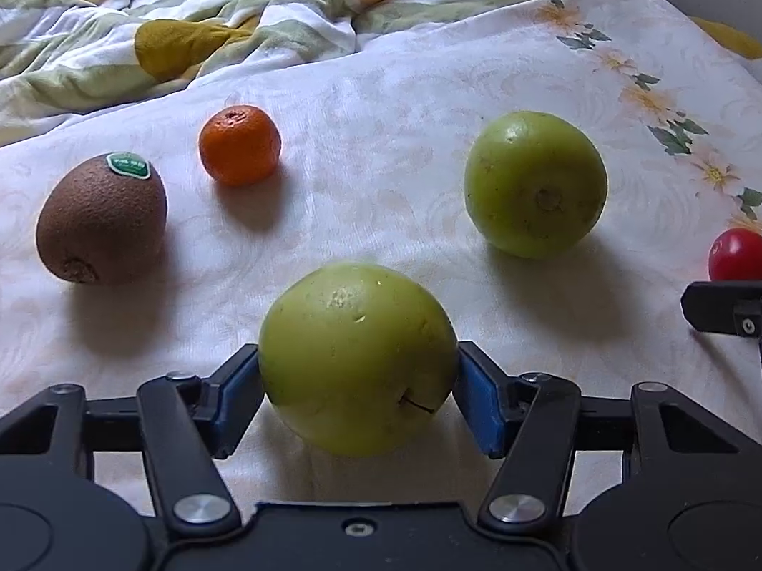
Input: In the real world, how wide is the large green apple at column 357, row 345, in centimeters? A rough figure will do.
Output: Somewhere near 5 centimeters.
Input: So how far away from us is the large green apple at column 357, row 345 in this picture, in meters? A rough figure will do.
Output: It's 0.12 meters away.
